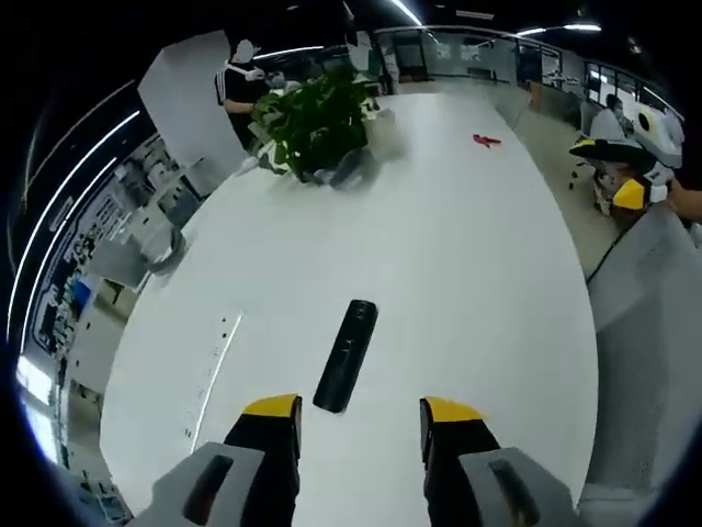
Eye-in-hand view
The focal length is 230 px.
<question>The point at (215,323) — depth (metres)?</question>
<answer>approximately 0.373 m</answer>
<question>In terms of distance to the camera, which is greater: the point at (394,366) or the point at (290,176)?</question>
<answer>the point at (290,176)</answer>
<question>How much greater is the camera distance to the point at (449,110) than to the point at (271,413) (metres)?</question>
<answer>approximately 0.692 m</answer>
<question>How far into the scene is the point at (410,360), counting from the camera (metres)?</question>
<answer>approximately 0.267 m</answer>
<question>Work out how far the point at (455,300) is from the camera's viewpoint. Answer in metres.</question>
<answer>approximately 0.297 m</answer>
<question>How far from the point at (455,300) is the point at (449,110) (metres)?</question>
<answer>approximately 0.957 m</answer>
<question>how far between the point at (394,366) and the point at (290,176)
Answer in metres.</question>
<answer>approximately 0.627 m</answer>
